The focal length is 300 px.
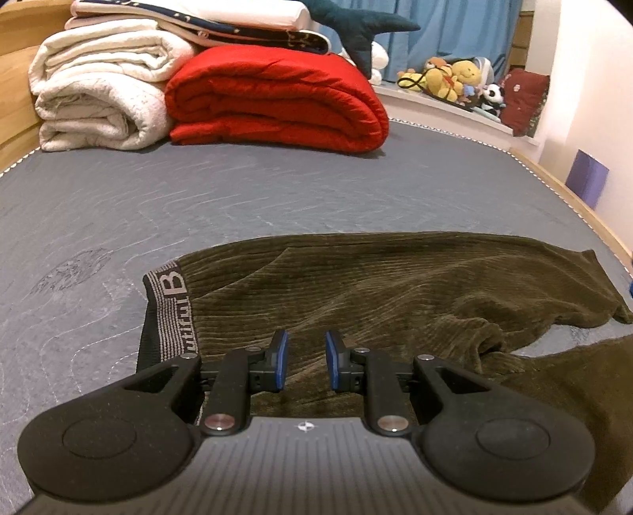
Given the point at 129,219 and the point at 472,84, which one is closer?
the point at 129,219

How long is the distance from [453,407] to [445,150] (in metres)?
1.087

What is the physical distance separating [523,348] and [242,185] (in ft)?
1.749

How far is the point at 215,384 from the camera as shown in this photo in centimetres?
7.8

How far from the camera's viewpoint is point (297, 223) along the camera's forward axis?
1.471 ft

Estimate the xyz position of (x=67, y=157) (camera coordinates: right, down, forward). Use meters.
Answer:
(-0.730, -0.322, 0.622)

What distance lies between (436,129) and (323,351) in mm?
1263

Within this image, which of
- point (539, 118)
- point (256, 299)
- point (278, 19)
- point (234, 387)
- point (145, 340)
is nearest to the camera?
point (234, 387)

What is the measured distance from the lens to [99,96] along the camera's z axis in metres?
0.540

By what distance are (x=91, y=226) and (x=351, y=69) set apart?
720 mm

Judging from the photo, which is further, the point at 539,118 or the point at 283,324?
the point at 539,118

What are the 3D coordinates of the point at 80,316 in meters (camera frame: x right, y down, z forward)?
(-0.264, 0.060, 0.260)

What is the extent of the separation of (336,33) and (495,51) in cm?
148.7

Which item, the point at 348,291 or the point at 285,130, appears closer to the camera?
the point at 348,291

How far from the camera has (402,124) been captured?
1.135 m

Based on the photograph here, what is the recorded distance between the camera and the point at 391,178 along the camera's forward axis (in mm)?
640

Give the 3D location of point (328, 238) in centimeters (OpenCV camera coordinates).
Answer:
(2.4, -3.2, 35.7)

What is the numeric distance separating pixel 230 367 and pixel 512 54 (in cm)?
237.9

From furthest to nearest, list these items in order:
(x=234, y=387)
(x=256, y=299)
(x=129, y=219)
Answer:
(x=129, y=219) > (x=256, y=299) > (x=234, y=387)

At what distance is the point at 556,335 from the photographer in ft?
1.029

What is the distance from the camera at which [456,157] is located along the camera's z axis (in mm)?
889

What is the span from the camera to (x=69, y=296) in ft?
0.911

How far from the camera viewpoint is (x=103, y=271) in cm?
31.9
